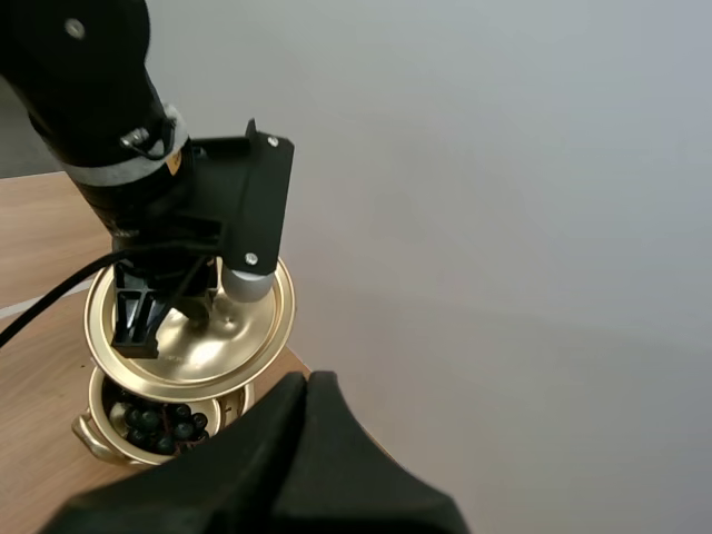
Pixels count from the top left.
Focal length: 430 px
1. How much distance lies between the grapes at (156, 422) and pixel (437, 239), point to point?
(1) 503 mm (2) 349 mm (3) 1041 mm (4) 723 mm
2
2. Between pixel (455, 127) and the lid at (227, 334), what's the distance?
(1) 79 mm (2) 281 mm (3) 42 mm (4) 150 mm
2
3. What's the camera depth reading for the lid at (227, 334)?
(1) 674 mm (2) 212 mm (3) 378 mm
3
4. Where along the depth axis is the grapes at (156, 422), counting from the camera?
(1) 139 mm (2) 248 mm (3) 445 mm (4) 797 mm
3
